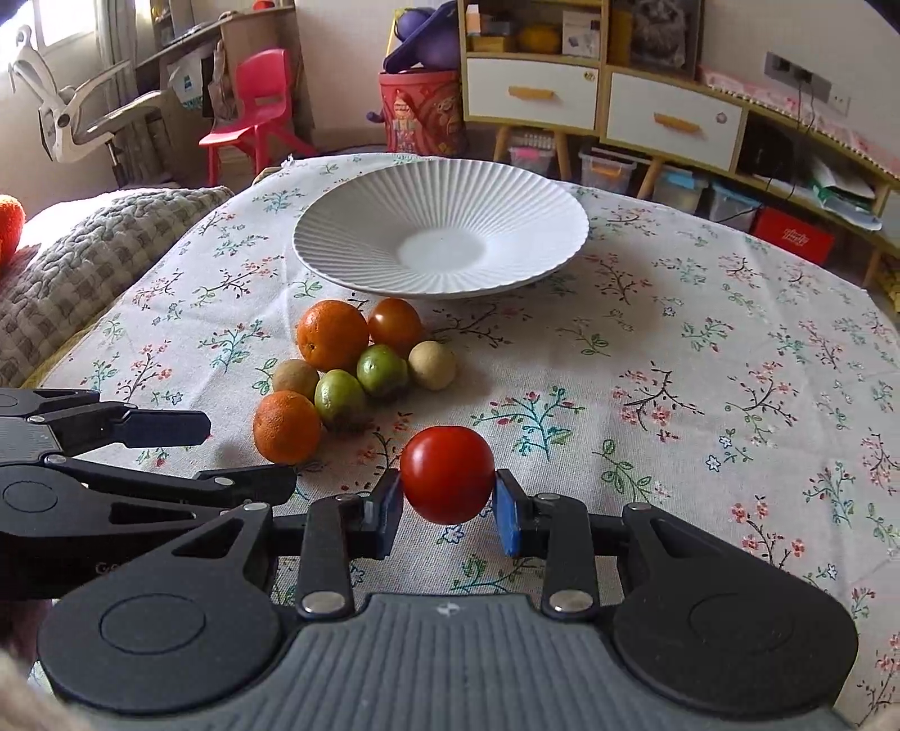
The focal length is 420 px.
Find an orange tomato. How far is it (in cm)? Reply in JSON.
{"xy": [395, 325], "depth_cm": 22.6}
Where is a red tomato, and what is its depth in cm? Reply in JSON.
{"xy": [448, 474], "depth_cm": 13.0}
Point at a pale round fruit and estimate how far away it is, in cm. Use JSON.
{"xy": [432, 366], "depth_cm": 21.3}
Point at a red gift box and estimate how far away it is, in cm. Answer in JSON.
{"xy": [425, 113], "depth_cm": 105.3}
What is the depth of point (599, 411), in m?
0.207
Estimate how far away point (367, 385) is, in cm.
20.9
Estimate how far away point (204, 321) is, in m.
0.271
